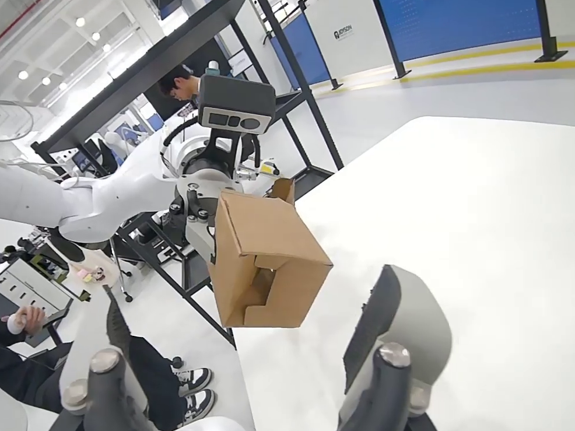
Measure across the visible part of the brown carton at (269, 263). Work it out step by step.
Actual size: about 10.9 cm
Edges: (255, 196), (283, 327)
Apparent size = sqrt((283 - 255)^2 + (327 - 196)^2) = 134 px
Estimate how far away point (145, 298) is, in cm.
215.3
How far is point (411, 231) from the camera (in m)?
0.40
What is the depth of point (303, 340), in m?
0.37
